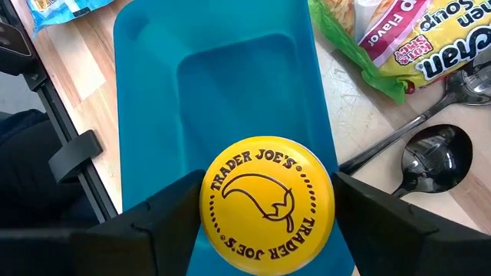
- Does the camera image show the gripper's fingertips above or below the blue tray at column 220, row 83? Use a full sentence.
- In the camera image, the gripper's fingertips are below the blue tray at column 220, row 83.
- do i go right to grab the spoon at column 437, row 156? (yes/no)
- Yes
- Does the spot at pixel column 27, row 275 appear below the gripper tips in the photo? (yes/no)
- Yes.
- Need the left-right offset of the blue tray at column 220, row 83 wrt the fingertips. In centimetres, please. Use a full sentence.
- The lateral shift required before the jaws line up with the blue tray at column 220, row 83 is 3.3 centimetres to the left.
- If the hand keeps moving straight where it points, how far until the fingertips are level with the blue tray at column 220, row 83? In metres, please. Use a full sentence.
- Only counting the approach direction, the blue tray at column 220, row 83 is forward of the fingertip plane by 0.125 metres.
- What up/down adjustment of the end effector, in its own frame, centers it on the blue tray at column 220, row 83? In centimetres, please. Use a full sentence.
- The up/down move of the end effector in its own frame that lines it up with the blue tray at column 220, row 83 is 2.4 centimetres up.
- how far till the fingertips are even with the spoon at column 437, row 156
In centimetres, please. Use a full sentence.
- Depth-wise, along the approach, the spoon at column 437, row 156 lies in front of the fingers by 5.9 centimetres.
